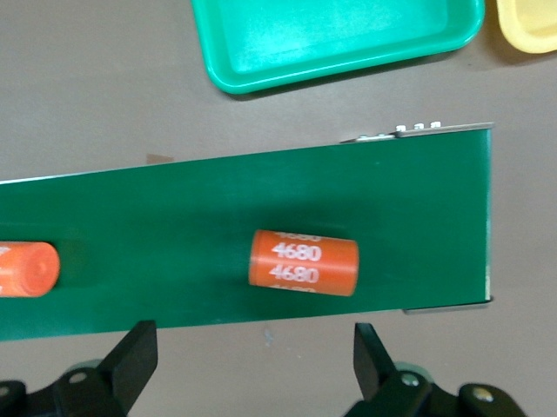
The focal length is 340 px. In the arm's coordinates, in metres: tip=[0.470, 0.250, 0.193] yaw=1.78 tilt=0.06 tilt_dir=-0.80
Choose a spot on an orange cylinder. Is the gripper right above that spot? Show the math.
Orange cylinder: pixel (305, 263)
Going straight down, the gripper lands at: (270, 273)
Gap right in the image ≈ 0.025 m
Gap up in the image ≈ 0.007 m
Image right, in the arm's axes = (cos(yaw), sin(yaw)) = (cos(1.78), sin(1.78)) = (-0.208, 0.978)
Image up, in the arm's axes = (-sin(yaw), cos(yaw)) = (-0.978, -0.208)
Move = gap right · image right + gap up · image up = 0.025 · (-0.208, 0.978) + 0.007 · (-0.978, -0.208) = (-0.012, 0.023) m
Goal = tip + move = (0.470, 0.250) + (-0.012, 0.023) = (0.458, 0.273) m
Length of the move = √((-0.012)² + 0.023²) = 0.026 m
Lined up (within 0.02 m)? 0.026 ≥ 0.02, so no
